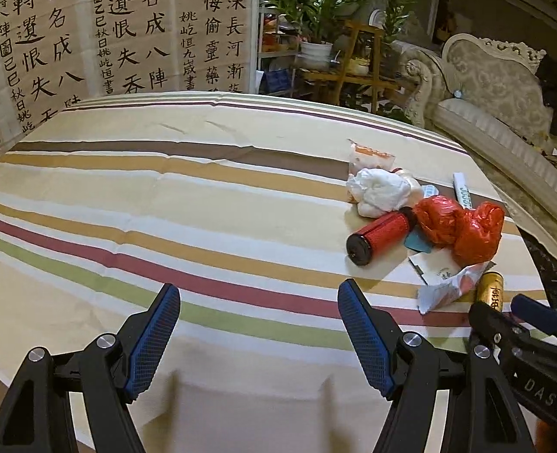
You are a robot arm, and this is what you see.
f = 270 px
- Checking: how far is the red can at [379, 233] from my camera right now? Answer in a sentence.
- The distance from the camera to the red can at [379, 233] is 17.3 centimetres.
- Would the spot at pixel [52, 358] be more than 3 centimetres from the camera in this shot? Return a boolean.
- True
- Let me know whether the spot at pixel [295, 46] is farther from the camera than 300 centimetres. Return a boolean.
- False
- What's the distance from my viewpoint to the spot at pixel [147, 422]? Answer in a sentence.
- The depth at the spot at pixel [147, 422] is 9.3 centimetres.
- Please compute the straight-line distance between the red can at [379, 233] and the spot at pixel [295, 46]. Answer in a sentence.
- The vector from the red can at [379, 233] to the spot at pixel [295, 46] has a length of 139.4 centimetres.
